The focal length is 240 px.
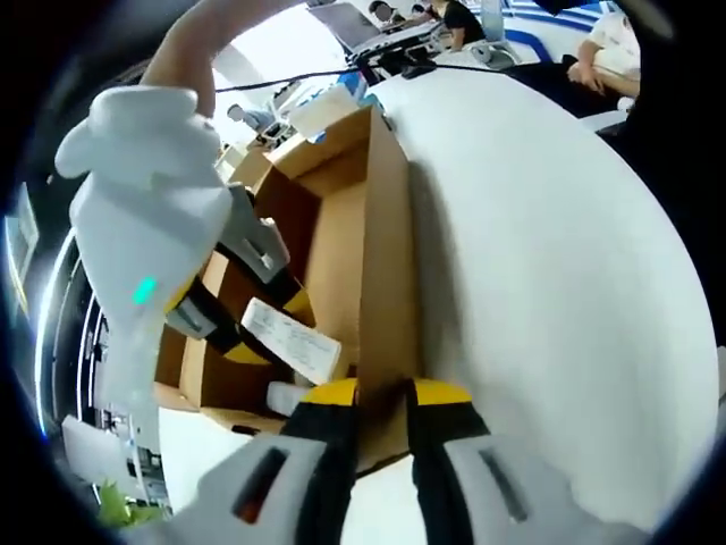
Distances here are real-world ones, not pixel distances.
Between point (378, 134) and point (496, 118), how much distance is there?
7.06 inches

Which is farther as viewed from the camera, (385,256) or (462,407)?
(385,256)

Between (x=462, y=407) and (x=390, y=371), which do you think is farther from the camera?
(x=390, y=371)

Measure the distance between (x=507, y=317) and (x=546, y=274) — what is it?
4.4 centimetres

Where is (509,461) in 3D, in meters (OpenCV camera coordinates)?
(0.037, 0.053, 0.044)

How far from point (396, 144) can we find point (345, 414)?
265 millimetres

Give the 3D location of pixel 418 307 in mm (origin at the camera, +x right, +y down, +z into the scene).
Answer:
(30, 24, 182)

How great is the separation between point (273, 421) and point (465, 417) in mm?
151

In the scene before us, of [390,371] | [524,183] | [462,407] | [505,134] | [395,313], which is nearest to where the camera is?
[462,407]

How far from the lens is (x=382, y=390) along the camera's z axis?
0.106 meters

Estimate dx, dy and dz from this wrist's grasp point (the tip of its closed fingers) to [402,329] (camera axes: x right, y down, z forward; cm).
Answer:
(1.7, -1.7, 1.9)

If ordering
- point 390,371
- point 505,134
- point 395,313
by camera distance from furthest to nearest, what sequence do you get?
point 505,134
point 395,313
point 390,371

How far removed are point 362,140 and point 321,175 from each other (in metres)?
0.077

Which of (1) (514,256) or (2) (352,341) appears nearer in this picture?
(1) (514,256)

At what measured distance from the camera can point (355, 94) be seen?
27.0cm

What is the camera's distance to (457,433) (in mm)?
64

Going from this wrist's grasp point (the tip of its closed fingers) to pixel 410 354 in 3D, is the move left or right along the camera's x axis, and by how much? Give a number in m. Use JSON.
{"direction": "right", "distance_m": 0.023}

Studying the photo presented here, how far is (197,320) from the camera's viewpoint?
0.406 feet

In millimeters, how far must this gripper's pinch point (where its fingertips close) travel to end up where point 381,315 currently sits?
30

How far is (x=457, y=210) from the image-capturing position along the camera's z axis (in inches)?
8.14

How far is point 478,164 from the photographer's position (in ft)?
0.717

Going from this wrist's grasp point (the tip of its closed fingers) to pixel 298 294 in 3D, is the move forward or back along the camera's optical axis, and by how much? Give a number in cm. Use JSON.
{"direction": "forward", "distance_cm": 5.0}

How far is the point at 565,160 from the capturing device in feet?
0.539

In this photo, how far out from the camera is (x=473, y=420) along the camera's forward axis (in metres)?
0.069

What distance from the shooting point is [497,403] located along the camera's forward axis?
125 mm

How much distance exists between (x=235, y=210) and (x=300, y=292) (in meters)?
0.079

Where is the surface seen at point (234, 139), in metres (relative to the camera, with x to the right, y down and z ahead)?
(-2.153, -2.036, 2.655)
